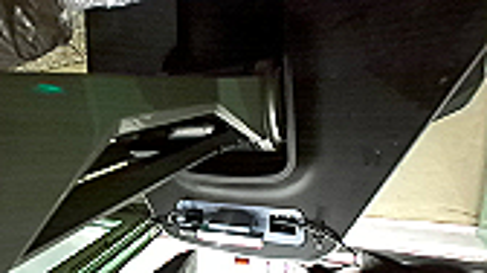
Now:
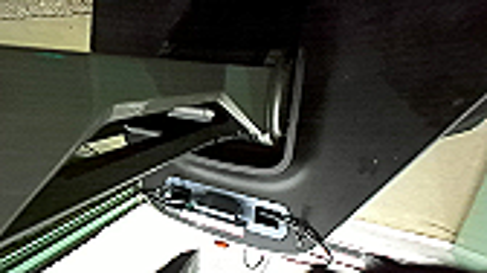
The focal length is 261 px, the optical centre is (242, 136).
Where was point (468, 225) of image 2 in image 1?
[486, 204]
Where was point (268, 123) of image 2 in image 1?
[266, 129]
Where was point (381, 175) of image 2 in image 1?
[386, 163]
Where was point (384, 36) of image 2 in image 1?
[360, 33]
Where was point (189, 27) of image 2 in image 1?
[180, 56]
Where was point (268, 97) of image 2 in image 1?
[262, 104]
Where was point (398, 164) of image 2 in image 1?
[400, 149]
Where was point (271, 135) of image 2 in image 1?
[271, 140]
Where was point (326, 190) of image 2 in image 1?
[335, 187]
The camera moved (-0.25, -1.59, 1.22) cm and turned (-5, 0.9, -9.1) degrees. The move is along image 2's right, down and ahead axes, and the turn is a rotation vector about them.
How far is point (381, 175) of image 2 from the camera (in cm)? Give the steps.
Same point in image 1: (386, 163)
Lens distortion: small
With the camera's turn undone = (386, 163) rotated by (5, -0.9, 9.1) degrees = (375, 162)
Disparity in y = 162 - 175 = -13 px
Pixels from centre = 162 - 136 = 26 px
Depth = (focal length * move down - pixels from centre * move ahead) / disparity = (261 * (-1.59) - 26 * 1.22) / (-13) = (-414.99 - 31.72) / (-13) = -446.71 / (-13) = 34.4 cm
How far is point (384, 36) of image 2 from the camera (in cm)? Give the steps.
Same point in image 1: (360, 33)
Lens distortion: small
With the camera's turn undone = (360, 33) rotated by (5, -0.9, 9.1) degrees = (376, 27)
Disparity in y = 27 - 36 = -9 px, too small to triangulate
Estimated depth ~ 32.5 cm
